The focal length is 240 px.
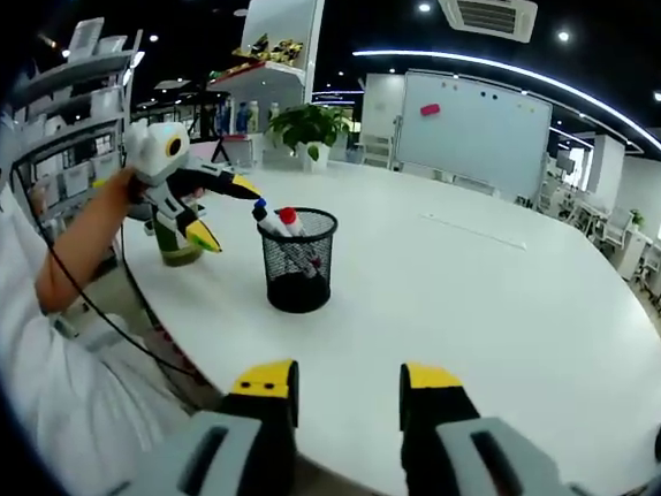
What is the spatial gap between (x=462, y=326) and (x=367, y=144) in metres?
3.936

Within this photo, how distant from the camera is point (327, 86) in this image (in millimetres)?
5028

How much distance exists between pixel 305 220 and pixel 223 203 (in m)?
0.424

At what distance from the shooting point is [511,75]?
2639 mm

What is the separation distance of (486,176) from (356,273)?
122.2 centimetres

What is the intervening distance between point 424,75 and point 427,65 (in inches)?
148.50

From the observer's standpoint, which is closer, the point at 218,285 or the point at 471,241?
the point at 218,285

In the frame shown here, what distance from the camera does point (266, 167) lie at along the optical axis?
1.127 metres

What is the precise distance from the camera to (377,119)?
15.128ft

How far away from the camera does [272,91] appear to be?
48.00 inches

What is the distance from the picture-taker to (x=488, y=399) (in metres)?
0.158

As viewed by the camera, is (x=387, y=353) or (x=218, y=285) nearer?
(x=387, y=353)

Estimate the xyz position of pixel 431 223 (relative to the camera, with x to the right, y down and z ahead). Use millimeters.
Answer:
(243, -59, 551)

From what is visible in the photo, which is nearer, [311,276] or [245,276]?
[311,276]

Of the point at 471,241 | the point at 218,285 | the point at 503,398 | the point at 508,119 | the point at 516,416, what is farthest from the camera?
the point at 508,119

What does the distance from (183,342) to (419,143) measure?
145.8 centimetres

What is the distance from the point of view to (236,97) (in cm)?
134.8

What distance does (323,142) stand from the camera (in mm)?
967

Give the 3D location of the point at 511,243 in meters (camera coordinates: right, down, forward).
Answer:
(0.444, -0.011, 0.478)

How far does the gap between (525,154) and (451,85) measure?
0.569 meters

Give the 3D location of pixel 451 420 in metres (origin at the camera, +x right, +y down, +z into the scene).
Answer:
(0.036, 0.054, 0.054)

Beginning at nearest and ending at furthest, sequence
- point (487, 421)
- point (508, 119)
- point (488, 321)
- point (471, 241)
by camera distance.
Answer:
point (487, 421)
point (488, 321)
point (471, 241)
point (508, 119)

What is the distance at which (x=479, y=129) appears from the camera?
1038mm
